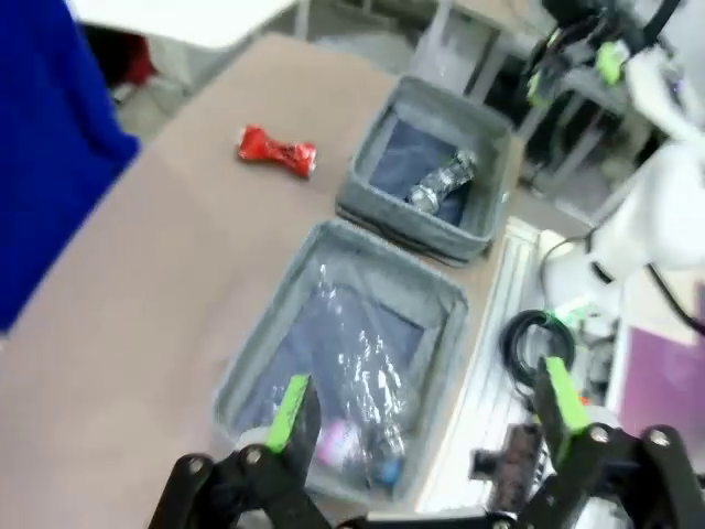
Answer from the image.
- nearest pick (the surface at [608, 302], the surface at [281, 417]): the surface at [281, 417]
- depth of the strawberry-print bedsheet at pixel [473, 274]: not found
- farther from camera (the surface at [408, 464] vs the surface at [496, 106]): the surface at [496, 106]
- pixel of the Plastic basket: [270, 320]
